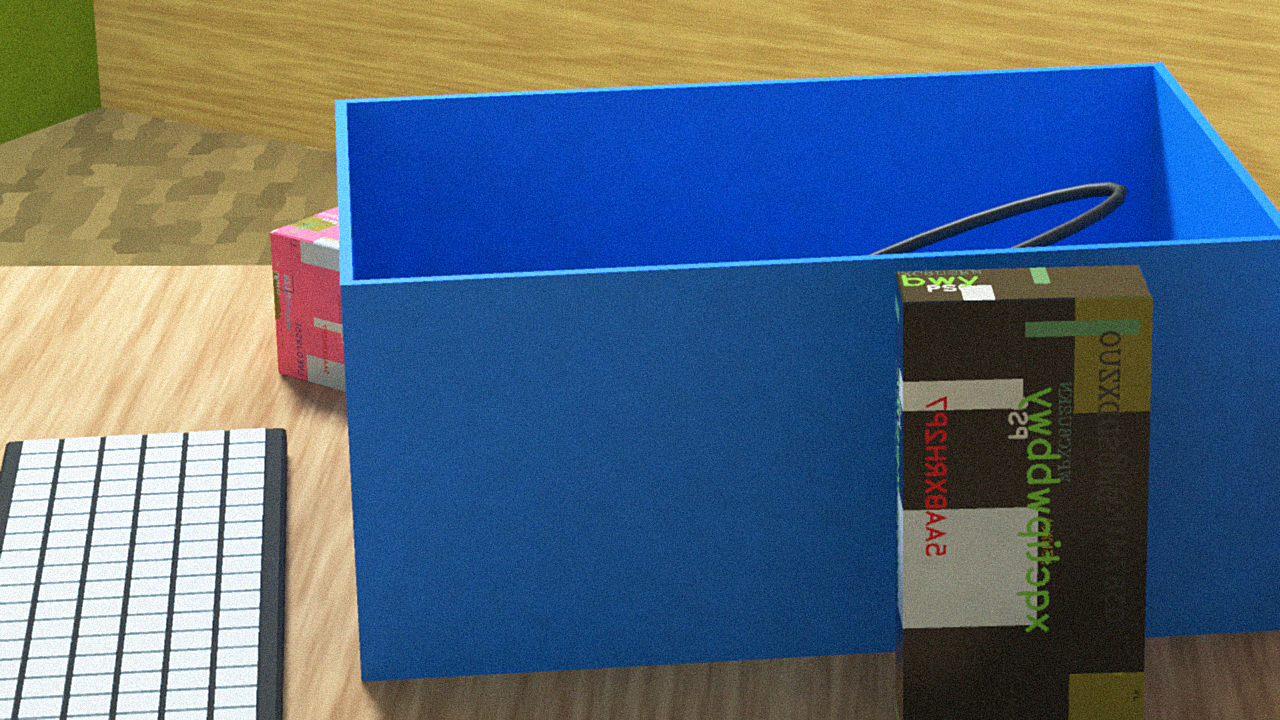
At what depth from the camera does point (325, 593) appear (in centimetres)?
163.9

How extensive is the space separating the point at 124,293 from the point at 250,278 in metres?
0.067

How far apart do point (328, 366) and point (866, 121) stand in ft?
0.988

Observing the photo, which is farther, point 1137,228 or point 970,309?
point 1137,228

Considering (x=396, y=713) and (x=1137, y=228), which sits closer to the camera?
(x=396, y=713)

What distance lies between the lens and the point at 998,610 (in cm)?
145.2

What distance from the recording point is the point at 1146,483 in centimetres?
143.5

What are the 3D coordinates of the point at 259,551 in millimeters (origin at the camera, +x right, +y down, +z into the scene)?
(-163, 82, 1641)

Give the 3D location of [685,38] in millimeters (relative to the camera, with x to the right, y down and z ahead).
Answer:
(58, -408, 4873)

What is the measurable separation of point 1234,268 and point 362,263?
435 millimetres

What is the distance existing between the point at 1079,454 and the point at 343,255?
30.9 centimetres

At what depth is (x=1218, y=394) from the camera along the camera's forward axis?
1542 millimetres

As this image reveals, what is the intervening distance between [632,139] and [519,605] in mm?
289

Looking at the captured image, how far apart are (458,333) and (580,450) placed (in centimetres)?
7.0

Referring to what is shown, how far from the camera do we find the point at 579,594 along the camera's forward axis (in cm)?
154.9

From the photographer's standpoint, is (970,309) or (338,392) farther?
(338,392)

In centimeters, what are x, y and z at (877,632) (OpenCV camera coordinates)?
(9.7, 11.1, 156.6)

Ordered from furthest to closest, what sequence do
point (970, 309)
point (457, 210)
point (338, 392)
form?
point (338, 392) → point (457, 210) → point (970, 309)

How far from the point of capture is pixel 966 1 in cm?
462.0

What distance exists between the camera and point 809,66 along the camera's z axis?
4778mm

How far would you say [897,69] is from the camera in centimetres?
470.5

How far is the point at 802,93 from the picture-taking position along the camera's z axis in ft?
5.746

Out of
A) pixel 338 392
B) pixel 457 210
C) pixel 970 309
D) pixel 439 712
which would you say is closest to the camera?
pixel 970 309
